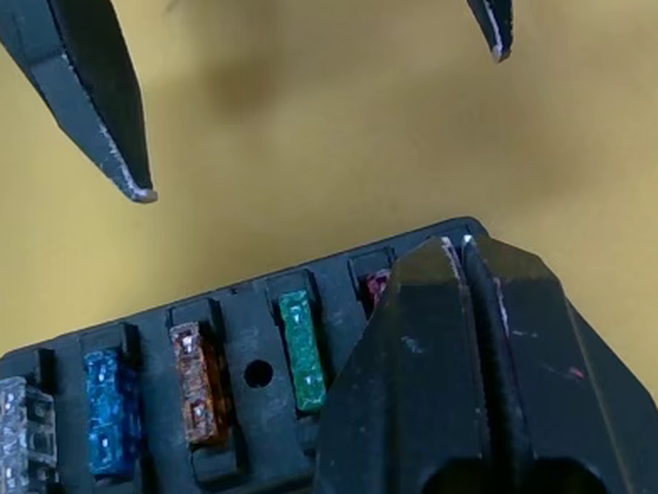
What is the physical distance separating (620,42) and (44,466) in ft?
0.470

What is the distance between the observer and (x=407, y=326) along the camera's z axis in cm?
7.0

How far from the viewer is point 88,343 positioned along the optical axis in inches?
4.77

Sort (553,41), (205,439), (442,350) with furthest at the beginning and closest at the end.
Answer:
(553,41), (205,439), (442,350)

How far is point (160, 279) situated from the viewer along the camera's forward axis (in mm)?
157

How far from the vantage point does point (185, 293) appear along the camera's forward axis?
0.154 meters

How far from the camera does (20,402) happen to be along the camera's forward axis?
0.382ft

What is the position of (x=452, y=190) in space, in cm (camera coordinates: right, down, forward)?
(2.7, -1.3, 14.4)

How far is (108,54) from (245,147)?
38 millimetres

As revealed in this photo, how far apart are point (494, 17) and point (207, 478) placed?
0.095m

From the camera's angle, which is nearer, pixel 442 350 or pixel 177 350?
pixel 442 350

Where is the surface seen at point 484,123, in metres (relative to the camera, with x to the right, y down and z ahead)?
(0.036, -0.028, 0.147)

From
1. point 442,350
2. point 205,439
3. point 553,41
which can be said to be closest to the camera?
point 442,350

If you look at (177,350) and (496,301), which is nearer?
(496,301)

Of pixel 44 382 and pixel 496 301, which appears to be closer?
pixel 496 301

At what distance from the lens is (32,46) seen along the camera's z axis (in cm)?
12.7

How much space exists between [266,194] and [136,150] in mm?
33

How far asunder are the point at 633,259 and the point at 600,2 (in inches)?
2.53

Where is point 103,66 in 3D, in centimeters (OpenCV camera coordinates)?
(-4.5, -3.7, 13.6)

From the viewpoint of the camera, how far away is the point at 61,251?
16.6cm

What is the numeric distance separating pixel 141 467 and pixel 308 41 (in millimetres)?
107

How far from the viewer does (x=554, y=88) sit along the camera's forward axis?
0.145m

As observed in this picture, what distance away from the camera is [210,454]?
110mm
